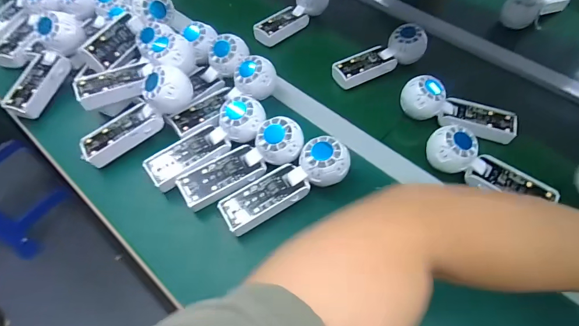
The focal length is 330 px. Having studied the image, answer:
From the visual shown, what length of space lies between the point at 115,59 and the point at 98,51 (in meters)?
0.025

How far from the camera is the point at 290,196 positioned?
15.99 inches

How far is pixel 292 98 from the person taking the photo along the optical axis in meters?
0.537

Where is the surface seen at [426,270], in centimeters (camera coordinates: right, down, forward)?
(8.9, 7.0, 21.0)

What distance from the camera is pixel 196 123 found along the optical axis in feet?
1.587

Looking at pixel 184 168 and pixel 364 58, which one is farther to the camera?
pixel 364 58

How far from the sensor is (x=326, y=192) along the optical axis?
435 mm

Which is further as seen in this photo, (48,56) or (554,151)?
(554,151)

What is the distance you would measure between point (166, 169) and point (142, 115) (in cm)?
9.6

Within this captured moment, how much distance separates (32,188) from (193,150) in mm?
1094

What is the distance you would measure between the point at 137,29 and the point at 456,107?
1.714 ft

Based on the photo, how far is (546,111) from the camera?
70.0 centimetres

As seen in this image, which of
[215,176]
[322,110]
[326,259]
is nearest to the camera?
[326,259]

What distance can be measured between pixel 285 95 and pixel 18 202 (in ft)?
3.935

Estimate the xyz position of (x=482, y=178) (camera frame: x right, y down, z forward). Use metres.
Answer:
(0.259, 0.020, 0.430)

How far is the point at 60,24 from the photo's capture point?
53.2 cm

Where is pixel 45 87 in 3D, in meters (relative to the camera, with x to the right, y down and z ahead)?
(-0.369, -0.114, 0.530)

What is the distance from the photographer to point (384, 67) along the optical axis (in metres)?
0.559

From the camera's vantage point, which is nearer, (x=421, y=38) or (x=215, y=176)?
(x=215, y=176)

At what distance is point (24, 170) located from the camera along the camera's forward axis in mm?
1225

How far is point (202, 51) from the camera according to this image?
0.542 metres

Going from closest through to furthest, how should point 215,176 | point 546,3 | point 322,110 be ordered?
point 215,176, point 322,110, point 546,3

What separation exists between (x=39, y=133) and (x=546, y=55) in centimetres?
152.4
